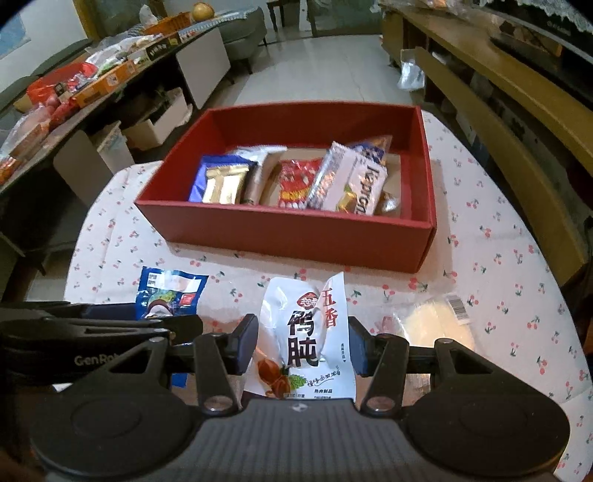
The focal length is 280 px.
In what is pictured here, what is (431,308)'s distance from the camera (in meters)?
0.18

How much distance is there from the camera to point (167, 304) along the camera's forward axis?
192 millimetres

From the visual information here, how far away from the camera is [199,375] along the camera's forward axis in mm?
68

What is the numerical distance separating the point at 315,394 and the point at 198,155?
0.33m

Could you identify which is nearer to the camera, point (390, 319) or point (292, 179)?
point (390, 319)

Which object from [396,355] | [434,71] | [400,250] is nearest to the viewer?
[396,355]

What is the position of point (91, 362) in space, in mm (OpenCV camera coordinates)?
(-82, 41, 80)

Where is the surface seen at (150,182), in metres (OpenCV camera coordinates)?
(-0.163, -0.083, 0.264)

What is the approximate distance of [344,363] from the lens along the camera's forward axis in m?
0.12

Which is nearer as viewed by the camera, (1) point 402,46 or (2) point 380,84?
(1) point 402,46

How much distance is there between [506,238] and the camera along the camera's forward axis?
0.24 meters

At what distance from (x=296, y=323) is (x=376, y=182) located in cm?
15.6

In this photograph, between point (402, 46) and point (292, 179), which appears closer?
point (292, 179)

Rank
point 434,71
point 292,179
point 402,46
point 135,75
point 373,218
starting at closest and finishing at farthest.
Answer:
point 373,218
point 292,179
point 434,71
point 135,75
point 402,46

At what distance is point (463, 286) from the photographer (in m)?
0.22

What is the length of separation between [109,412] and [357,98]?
3.985 ft

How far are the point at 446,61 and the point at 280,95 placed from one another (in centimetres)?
84.4

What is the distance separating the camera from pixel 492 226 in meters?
0.25

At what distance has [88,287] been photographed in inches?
11.38

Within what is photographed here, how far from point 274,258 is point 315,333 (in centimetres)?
14.3

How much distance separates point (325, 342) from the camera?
0.13 m

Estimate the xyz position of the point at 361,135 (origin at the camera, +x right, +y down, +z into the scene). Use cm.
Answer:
(7.9, -15.6, 32.0)

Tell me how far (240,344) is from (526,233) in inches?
12.54
